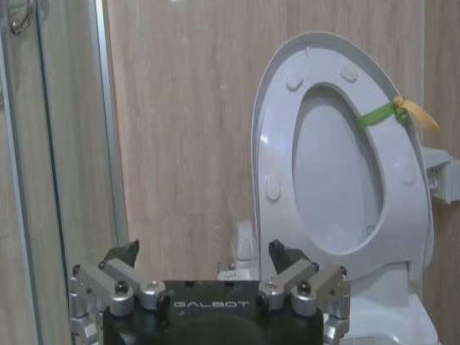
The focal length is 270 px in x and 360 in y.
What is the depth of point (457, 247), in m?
0.854
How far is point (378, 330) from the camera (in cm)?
55.0
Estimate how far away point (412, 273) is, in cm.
58.6
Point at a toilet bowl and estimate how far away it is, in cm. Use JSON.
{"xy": [341, 193], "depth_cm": 66.9}
